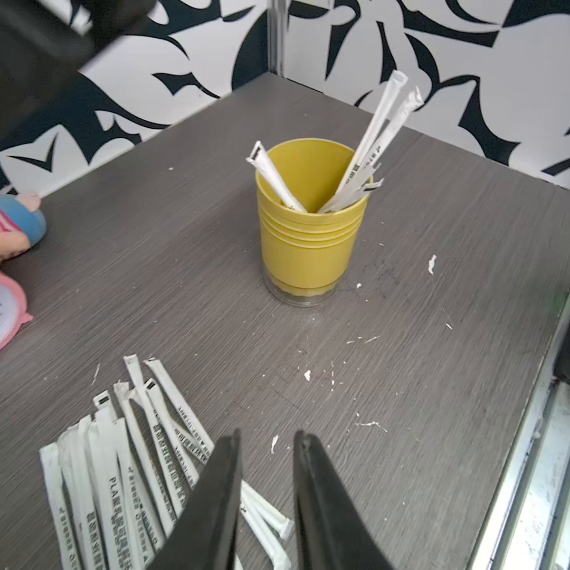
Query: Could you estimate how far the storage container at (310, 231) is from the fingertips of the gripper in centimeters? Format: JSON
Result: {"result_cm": 23.4}
